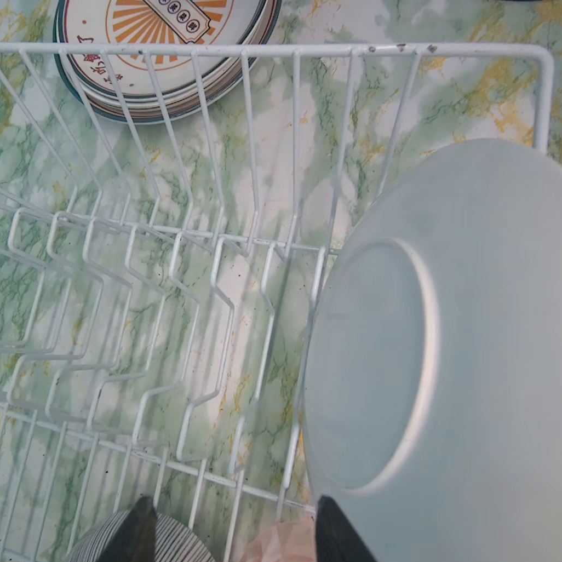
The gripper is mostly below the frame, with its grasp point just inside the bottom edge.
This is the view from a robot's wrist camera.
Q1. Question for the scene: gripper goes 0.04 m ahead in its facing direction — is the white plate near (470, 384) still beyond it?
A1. no

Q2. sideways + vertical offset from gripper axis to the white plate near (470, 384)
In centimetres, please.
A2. You'd move 6.8 cm right and 2.2 cm up.

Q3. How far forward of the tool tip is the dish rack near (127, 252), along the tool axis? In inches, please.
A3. The dish rack near (127, 252): 8.6 in.

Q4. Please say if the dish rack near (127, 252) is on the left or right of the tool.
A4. That's left.

